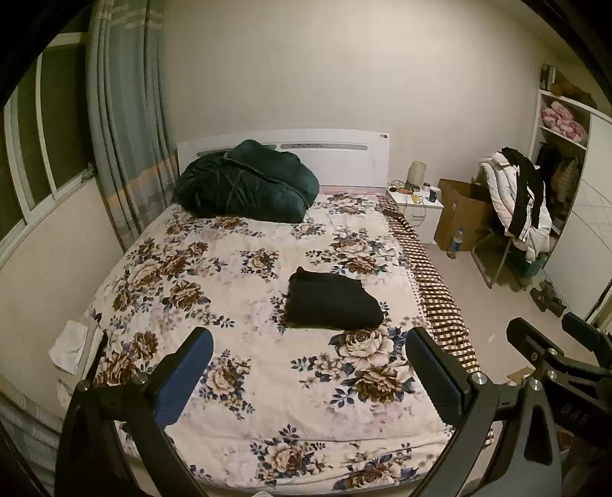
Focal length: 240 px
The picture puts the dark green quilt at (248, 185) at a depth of 1.30 m.
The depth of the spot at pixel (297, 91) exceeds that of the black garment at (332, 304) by 0.59 m.
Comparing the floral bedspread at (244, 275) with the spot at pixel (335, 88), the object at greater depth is the spot at pixel (335, 88).
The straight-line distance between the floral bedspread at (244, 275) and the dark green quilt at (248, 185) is 0.59 m.
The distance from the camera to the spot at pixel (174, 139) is 1.56 m.
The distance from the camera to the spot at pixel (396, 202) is 1.66 m.
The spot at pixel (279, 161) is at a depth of 1.47 m.
